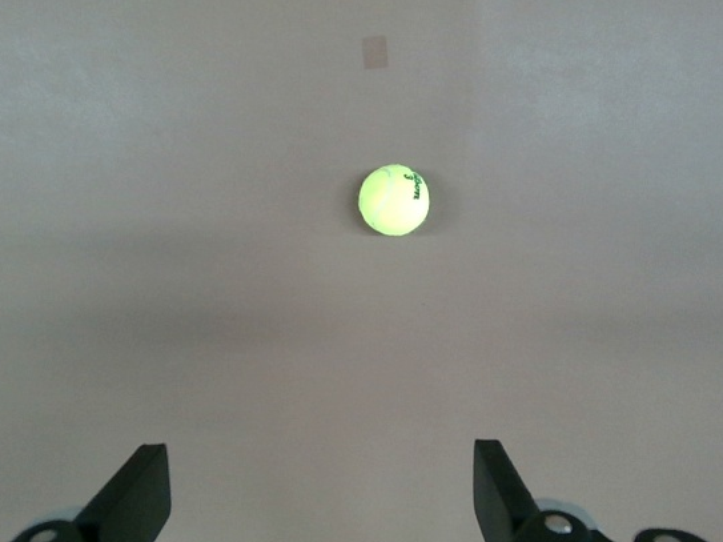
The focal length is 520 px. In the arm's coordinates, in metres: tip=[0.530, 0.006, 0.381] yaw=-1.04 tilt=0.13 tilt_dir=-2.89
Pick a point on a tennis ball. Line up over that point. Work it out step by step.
Tennis ball: at (393, 196)
Where the gripper would land: (360, 240)
Offset right in the image ≈ 0.033 m
Offset up in the image ≈ 0.050 m
Image right, in the arm's axes = (cos(yaw), sin(yaw)) = (cos(-1.04), sin(-1.04)) = (0.506, -0.862)
Image up, in the arm's axes = (-sin(yaw), cos(yaw)) = (0.862, 0.506)
Move = offset right * image right + offset up * image up = 0.033 * (0.506, -0.862) + 0.050 * (0.862, 0.506) = (0.060, -0.003) m
New position = tip + move = (0.530, 0.006) + (0.060, -0.003) = (0.590, 0.003) m
Distance to move = sqrt(0.060^2 + (-0.003)^2) = 0.060 m
Lined up already (within 0.02 m)? 0.060 >= 0.02, so no
